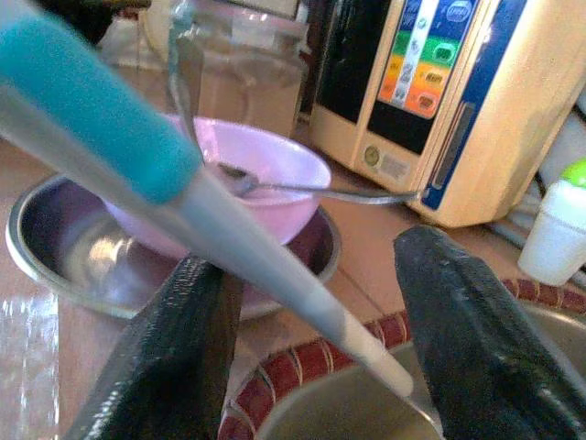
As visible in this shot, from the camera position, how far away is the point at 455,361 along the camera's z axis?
6.6 centimetres

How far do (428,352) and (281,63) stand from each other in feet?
1.053

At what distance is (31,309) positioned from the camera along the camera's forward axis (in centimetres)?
17.5

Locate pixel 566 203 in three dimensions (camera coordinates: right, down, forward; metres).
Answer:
(0.208, -0.009, 0.274)

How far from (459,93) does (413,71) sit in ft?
0.161

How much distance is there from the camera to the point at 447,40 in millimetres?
285

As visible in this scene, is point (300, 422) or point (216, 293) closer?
point (216, 293)

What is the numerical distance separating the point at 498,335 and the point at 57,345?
175 mm

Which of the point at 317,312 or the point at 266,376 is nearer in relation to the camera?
the point at 317,312

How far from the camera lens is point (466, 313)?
0.063 metres

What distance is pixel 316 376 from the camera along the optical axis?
0.603ft

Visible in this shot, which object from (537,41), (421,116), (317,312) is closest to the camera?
(317,312)

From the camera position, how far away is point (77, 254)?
19.7cm

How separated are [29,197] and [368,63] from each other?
0.299 m

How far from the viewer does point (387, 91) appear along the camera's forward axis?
336 mm

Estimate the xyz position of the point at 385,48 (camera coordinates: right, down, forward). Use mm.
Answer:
(86, -153, 334)

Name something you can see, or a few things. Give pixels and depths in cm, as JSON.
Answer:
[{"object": "steel bowl", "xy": [56, 248], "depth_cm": 19.2}]

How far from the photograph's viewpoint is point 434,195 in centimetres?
30.7
